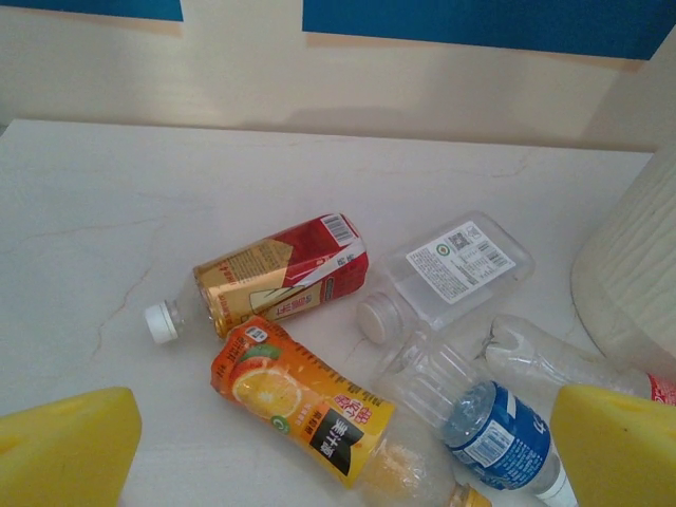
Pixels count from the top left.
[request] Suppose I flip the picture like a mirror. Where does the orange fruit label at <264, 372> land relative to the white label at <461, 261>: right or left? Return JSON.
[reply] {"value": "right"}
[request] In a mirror-image copy of this photo, is the orange fruit label at <264, 372> to the right or left of the white label at <461, 261>? Return JSON.
[reply] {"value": "right"}
[request] If objects were handed over in order from the top of the image to the bottom, which of the orange fruit label at <264, 372> or the white label at <461, 261> would be handed over first? Return JSON.
[reply] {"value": "the white label"}
